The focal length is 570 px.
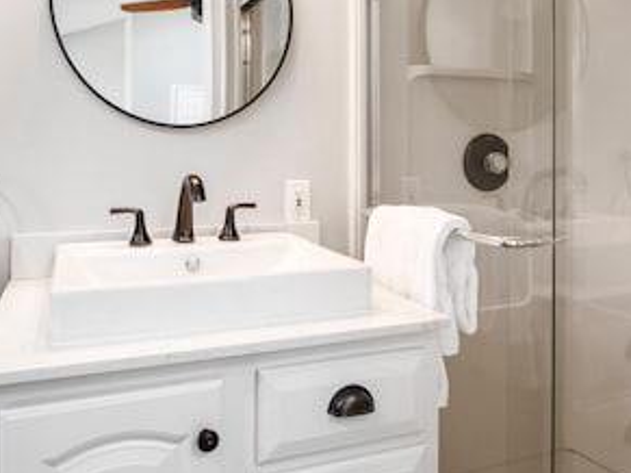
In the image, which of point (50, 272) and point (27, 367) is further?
point (50, 272)

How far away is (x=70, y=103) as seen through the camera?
1.33 m

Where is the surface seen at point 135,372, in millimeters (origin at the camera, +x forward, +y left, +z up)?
(947, 298, -215)

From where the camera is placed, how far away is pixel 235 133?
1.52 m

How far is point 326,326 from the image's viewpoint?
1081 mm

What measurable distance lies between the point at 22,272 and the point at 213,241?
0.46m

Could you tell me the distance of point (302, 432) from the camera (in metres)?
1.07

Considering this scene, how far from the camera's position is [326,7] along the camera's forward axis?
5.20 feet

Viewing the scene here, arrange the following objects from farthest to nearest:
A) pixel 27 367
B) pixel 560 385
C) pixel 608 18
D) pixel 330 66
pixel 330 66
pixel 560 385
pixel 608 18
pixel 27 367

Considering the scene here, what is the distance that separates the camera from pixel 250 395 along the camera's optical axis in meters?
1.03

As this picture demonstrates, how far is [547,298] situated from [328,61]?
33.2 inches

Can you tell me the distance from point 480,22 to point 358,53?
0.43 metres

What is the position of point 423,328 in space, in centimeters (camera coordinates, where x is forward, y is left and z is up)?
(114, -20, -16)

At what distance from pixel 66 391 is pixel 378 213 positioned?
2.64 ft

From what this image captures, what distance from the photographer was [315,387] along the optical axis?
3.52ft

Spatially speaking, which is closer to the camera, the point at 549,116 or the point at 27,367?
the point at 27,367

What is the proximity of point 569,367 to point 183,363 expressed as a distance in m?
0.76

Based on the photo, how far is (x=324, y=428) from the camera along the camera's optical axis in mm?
1088

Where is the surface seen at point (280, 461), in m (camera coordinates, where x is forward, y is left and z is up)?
(1.07, 0.07, -0.38)

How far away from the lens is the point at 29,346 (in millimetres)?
937

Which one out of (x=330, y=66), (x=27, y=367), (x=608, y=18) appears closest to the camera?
(x=27, y=367)

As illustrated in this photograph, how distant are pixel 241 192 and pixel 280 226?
15cm

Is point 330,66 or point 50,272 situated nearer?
point 50,272
